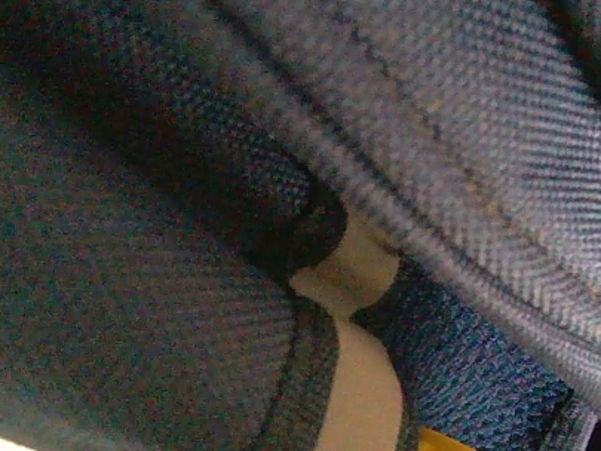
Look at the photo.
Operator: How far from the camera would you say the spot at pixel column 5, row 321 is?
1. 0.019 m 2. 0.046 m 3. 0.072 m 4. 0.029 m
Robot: 2
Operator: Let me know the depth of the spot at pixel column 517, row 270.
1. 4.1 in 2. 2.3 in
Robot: 2
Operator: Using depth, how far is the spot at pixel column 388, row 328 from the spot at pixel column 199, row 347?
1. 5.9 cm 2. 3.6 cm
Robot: 2
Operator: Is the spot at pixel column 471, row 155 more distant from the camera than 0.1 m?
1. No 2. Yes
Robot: 1
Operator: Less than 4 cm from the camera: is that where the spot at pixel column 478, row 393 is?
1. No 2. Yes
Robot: 1
